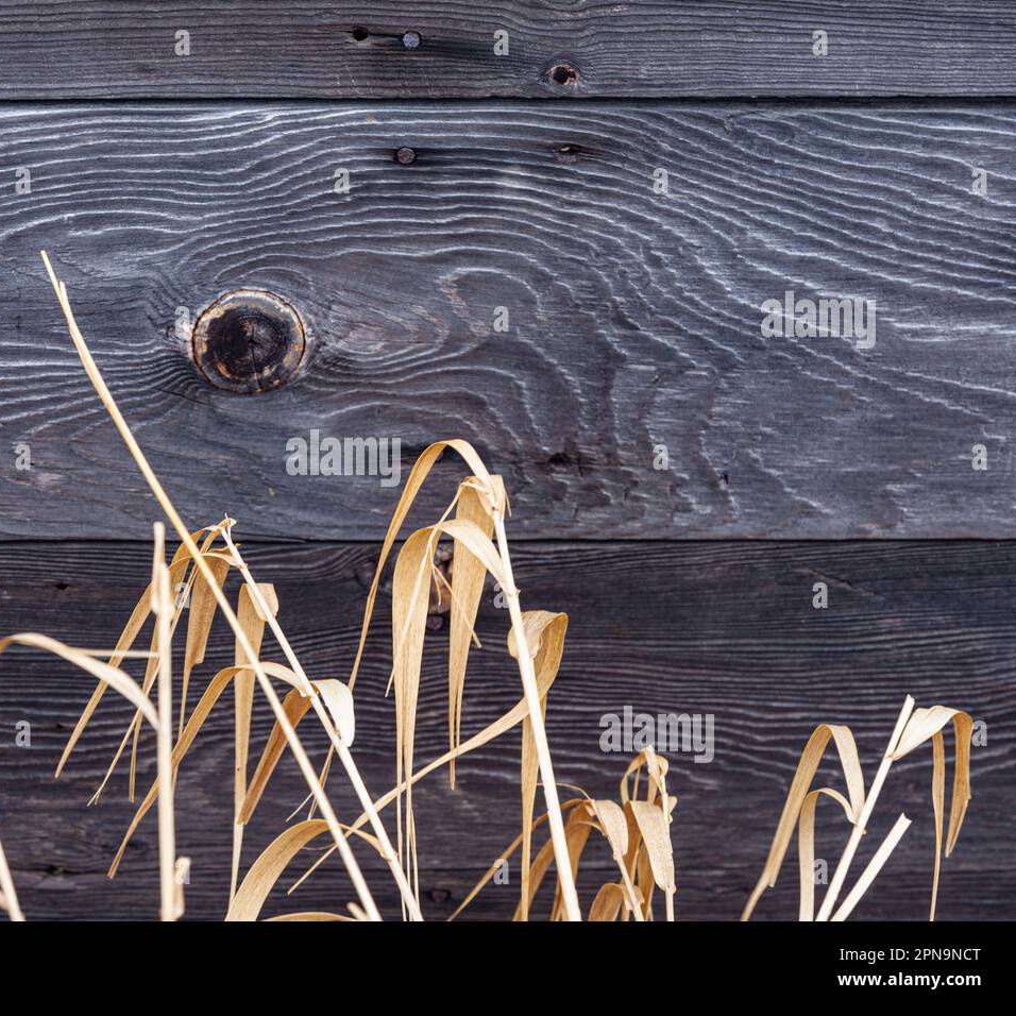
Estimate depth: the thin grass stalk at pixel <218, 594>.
That's 513 mm.

